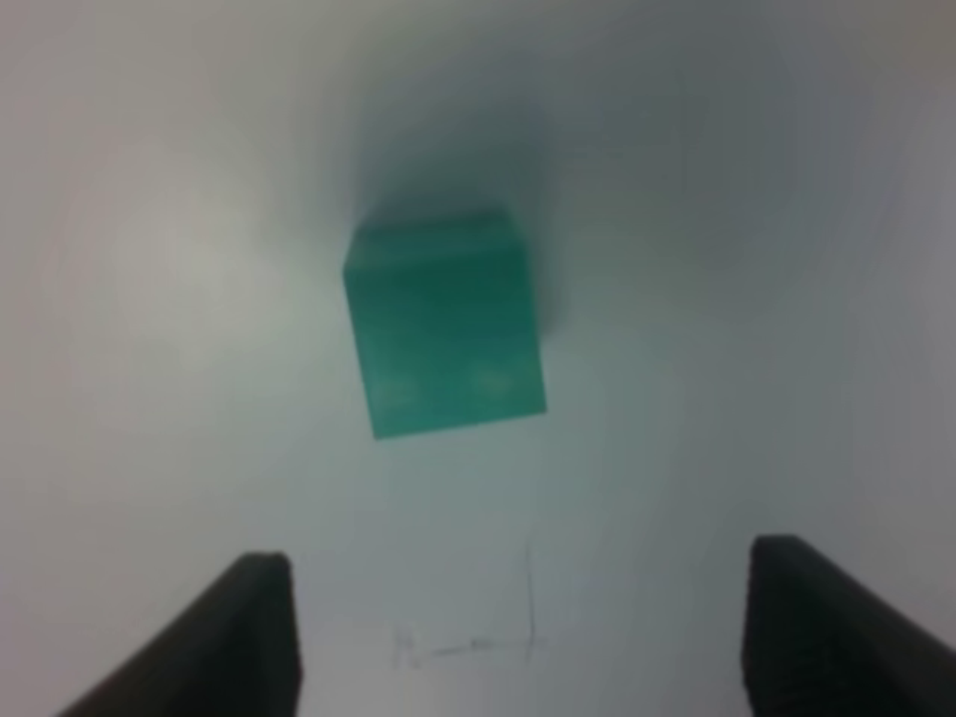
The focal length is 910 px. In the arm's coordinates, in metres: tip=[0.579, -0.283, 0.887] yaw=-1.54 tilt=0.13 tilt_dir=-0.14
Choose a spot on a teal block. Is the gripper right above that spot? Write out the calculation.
Teal block: pixel (439, 295)
Going straight down, the gripper lands at: (470, 393)
Offset right in the picture ≈ -0.007 m
Offset up in the picture ≈ 0.022 m
Picture right, in the arm's axes = (cos(yaw), sin(yaw)) = (cos(-1.54), sin(-1.54)) = (0.031, -1.000)
Picture up, in the arm's axes = (-sin(yaw), cos(yaw)) = (1.000, 0.031)
Move = offset right · picture right + offset up · picture up = -0.007 · (0.031, -1.000) + 0.022 · (1.000, 0.031) = (0.022, 0.008) m
Target = tip + move = (0.579, -0.283) + (0.022, 0.008) = (0.601, -0.275) m
Distance to move = √(0.022² + 0.008²) = 0.023 m
Lined up (within 0.02 m)? 0.023 ≥ 0.02, so no
